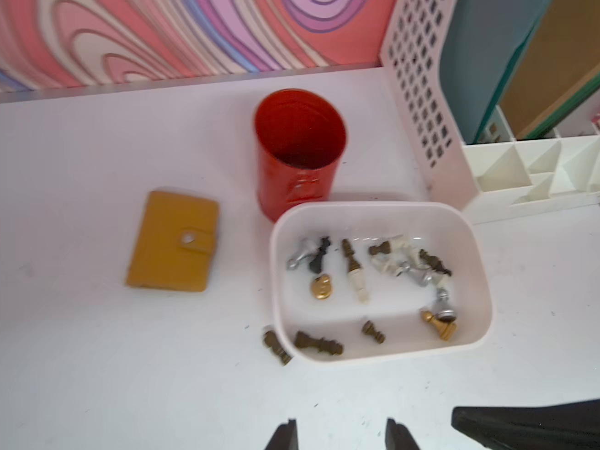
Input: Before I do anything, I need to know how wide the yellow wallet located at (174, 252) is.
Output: Approximately 8.2 cm.
